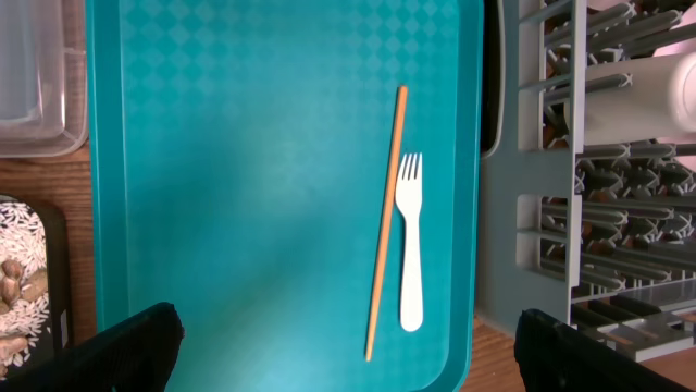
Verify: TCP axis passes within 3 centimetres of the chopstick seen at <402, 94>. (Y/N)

N

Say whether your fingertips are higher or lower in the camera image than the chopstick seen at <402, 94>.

Lower.

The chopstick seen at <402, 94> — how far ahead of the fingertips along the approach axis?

Approx. 24.1 centimetres.

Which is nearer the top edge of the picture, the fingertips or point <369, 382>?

The fingertips.

